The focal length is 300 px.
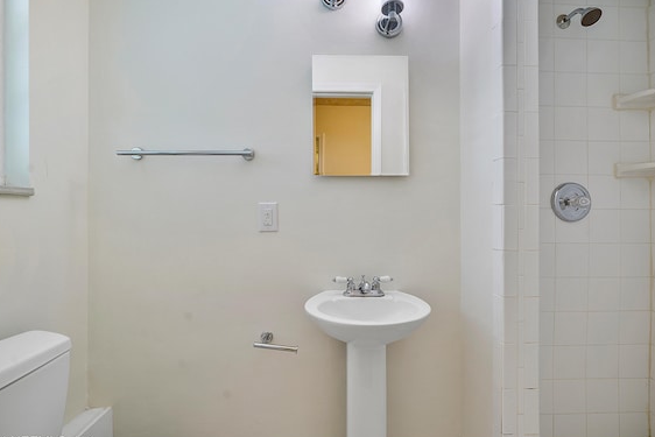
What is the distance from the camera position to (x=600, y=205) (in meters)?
1.29

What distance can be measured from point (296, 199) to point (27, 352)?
3.10 ft

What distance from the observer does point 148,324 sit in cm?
133

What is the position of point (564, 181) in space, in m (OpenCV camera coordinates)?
(1.04, -0.16, 1.29)

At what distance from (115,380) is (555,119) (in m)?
2.20

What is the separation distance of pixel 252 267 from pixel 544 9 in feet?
5.55

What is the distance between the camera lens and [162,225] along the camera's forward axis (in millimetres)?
1328

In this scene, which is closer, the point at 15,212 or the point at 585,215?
the point at 15,212

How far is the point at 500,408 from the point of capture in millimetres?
973

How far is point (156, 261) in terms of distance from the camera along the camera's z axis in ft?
4.37

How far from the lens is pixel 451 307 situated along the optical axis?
1303 millimetres

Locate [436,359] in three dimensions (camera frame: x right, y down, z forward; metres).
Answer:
(0.48, 0.61, 1.31)

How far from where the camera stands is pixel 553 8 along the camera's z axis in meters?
1.28

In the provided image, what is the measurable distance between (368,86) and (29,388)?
1.47 metres

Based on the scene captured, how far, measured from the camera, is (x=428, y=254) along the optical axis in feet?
4.28

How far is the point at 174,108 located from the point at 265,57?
450mm

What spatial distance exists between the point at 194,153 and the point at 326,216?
0.60 m

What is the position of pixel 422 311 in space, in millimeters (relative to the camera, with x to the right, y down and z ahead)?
(335, 327, 1058)

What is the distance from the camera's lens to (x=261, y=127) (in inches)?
51.8

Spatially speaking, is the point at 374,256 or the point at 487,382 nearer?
the point at 487,382

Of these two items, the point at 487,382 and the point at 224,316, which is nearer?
the point at 487,382
